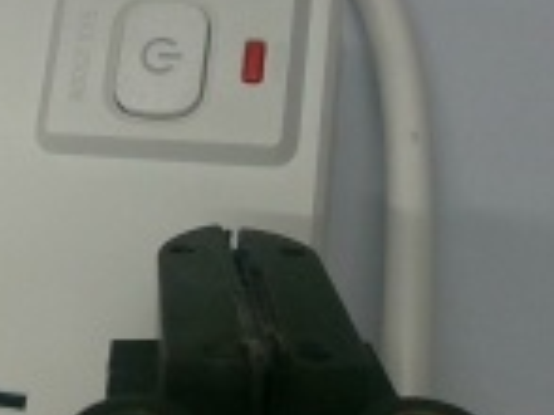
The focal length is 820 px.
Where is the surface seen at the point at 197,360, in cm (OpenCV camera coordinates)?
(-0.7, 1.2, 6.6)

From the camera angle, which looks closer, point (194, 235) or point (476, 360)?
point (194, 235)

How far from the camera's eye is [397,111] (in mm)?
136

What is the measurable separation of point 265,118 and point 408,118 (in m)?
0.029

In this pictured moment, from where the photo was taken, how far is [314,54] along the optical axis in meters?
0.121

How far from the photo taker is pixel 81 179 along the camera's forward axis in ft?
0.385

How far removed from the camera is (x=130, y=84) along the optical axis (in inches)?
4.69

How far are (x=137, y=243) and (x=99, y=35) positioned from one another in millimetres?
33

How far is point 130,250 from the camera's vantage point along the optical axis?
0.374 ft

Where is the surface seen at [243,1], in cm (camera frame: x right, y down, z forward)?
(-0.6, -3.0, 12.2)

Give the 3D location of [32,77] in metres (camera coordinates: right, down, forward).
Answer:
(-0.038, -0.020, 0.122)

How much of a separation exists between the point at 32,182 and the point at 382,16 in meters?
0.064

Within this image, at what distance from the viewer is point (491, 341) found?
0.439 feet

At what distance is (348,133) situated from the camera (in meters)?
0.142

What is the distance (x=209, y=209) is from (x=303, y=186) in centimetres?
1.3

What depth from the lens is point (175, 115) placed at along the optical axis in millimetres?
118

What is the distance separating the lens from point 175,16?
0.399 ft

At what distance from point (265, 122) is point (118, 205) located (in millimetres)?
24

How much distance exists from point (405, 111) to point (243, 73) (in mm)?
30
